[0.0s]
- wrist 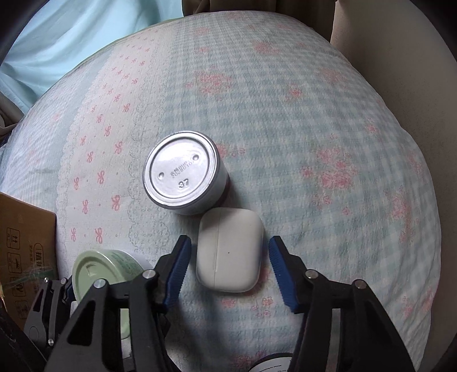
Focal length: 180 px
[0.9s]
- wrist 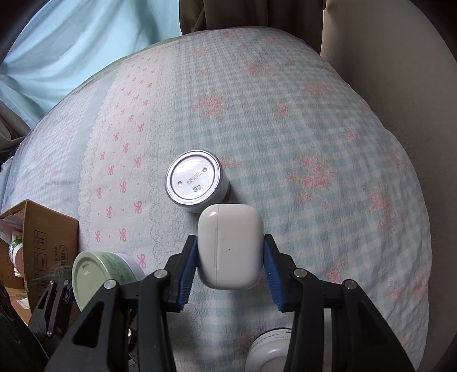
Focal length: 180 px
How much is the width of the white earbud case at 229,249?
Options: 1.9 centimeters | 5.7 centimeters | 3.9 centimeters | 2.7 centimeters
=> 3.9 centimeters
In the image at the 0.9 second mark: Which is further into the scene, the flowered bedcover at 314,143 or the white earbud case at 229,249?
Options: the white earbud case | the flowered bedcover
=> the flowered bedcover
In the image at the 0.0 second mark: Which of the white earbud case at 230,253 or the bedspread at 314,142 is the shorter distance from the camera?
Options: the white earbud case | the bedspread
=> the white earbud case
